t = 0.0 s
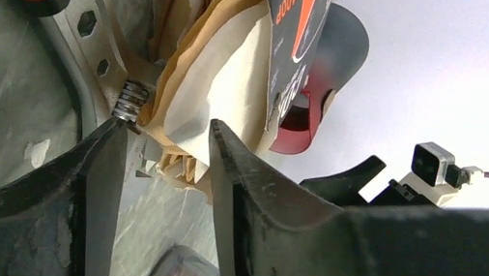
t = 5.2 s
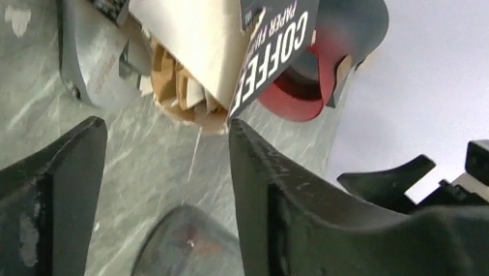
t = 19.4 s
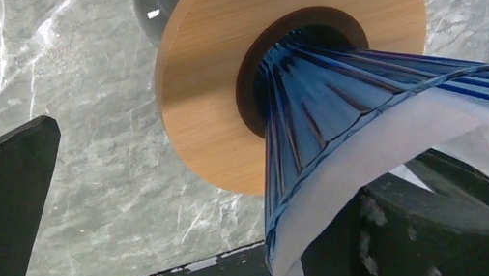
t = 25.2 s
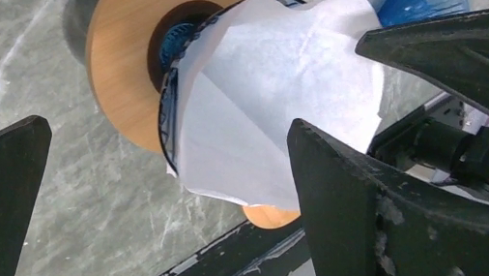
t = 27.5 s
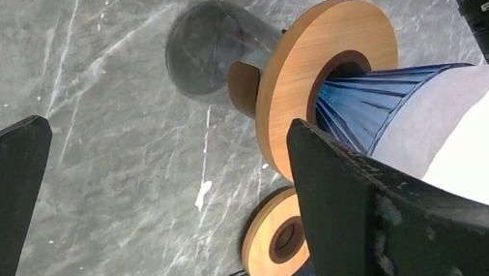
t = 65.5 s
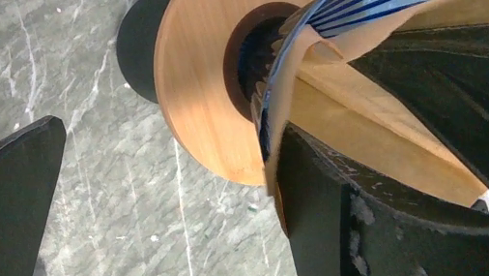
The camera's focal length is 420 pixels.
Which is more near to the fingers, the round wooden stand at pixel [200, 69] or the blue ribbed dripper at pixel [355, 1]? the round wooden stand
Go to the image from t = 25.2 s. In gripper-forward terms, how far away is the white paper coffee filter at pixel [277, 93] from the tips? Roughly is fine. 0.01 m
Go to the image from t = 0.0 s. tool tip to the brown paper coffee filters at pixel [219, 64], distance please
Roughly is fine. 0.03 m
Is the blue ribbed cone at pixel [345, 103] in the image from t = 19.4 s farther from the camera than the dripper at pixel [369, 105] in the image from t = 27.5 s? no
